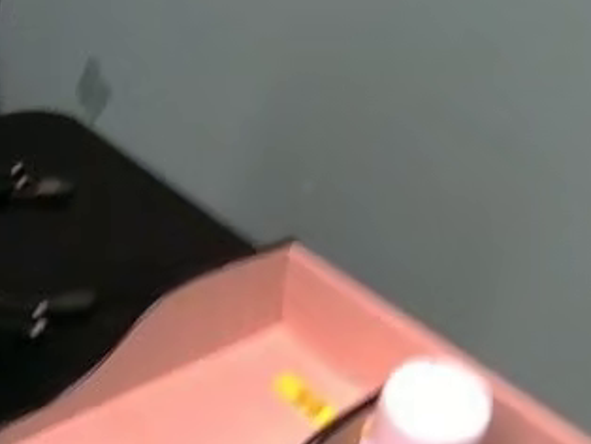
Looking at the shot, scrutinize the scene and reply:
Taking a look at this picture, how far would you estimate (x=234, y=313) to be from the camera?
1.298 feet

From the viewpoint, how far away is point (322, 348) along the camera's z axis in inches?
15.88

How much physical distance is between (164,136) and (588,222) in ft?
1.434

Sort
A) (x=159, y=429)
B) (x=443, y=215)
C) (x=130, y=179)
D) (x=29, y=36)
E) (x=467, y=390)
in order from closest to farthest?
1. (x=467, y=390)
2. (x=159, y=429)
3. (x=443, y=215)
4. (x=130, y=179)
5. (x=29, y=36)

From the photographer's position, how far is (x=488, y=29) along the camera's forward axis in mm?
454

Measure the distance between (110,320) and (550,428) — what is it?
1.140ft

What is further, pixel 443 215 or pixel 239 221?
pixel 239 221

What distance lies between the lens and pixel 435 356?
1.123 ft

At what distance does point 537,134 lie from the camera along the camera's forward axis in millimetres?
447

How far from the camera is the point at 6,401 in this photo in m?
0.461

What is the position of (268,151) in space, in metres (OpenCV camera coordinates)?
(-0.023, -0.059, 0.632)

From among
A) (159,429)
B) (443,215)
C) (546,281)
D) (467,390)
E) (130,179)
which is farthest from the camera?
(130,179)

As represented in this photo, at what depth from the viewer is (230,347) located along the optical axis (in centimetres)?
40.5

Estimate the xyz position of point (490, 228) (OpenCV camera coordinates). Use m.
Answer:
(0.127, 0.005, 0.487)

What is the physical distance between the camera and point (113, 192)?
720 millimetres

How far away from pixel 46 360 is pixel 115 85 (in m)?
0.372

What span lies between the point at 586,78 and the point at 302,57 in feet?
0.736

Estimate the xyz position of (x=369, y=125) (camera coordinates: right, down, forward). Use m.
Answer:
(0.053, -0.069, 0.540)

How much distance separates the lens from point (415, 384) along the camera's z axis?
0.237 metres

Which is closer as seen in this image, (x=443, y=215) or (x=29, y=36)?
(x=443, y=215)

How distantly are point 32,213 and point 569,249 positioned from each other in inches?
18.05

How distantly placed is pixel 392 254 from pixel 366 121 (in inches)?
3.94

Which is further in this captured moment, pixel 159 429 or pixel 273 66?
pixel 273 66
